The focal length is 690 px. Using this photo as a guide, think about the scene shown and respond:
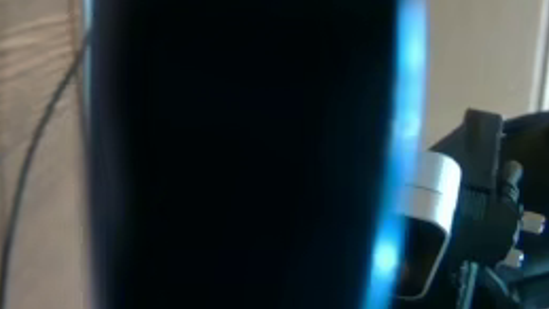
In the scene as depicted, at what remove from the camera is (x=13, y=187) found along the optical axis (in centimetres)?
45.7

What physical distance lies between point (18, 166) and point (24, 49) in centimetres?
8.2

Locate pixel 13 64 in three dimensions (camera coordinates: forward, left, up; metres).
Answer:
(0.451, 0.178, 0.062)

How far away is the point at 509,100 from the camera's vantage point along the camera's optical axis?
0.903m

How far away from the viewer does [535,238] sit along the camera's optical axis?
0.266 meters

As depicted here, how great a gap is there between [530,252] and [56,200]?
364 millimetres

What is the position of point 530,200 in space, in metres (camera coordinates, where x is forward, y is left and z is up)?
(0.264, -0.091, -0.017)

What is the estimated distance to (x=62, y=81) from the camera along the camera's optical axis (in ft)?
1.707

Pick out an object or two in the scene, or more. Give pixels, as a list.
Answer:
- phone [242,98]

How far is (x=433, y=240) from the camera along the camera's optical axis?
19.4cm

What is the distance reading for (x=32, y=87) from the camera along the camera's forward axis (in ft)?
1.561

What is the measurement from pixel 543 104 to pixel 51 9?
637 mm

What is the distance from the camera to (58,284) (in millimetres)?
529

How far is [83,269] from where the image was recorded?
1.879 ft
